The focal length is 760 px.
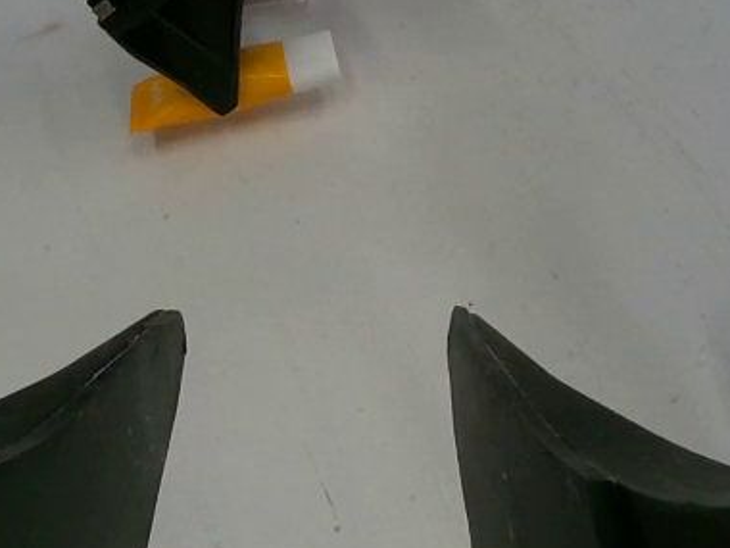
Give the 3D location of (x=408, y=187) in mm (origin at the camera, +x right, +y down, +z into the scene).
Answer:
(22, -46, 396)

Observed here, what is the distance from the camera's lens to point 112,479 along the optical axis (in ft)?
0.356

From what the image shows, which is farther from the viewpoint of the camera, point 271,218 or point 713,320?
point 271,218

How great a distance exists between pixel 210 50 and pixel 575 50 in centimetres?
20.7

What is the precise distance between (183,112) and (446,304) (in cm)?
17.3

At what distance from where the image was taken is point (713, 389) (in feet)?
1.109

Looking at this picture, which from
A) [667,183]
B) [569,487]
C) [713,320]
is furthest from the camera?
[667,183]

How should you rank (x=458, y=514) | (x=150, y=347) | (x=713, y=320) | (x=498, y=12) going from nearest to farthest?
(x=150, y=347), (x=458, y=514), (x=713, y=320), (x=498, y=12)

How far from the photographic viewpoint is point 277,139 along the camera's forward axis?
1.365 feet

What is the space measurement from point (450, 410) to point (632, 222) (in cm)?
13.3

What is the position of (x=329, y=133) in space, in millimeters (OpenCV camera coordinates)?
(-20, -78, 415)

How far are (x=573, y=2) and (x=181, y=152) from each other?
24.6 centimetres

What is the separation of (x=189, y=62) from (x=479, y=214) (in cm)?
16.2

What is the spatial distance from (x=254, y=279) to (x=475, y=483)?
26.8cm

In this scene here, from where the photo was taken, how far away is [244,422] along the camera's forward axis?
1.143 ft

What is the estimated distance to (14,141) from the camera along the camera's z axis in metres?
0.432

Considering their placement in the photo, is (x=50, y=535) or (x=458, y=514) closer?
(x=50, y=535)

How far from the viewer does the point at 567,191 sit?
0.387 metres

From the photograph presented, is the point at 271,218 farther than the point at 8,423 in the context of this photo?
Yes

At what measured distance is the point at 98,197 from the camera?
16.11 inches

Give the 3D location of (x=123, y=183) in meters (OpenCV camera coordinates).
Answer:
(-0.134, -0.050, 0.412)

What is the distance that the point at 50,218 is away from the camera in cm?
40.6

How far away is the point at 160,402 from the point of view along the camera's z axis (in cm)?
13.6
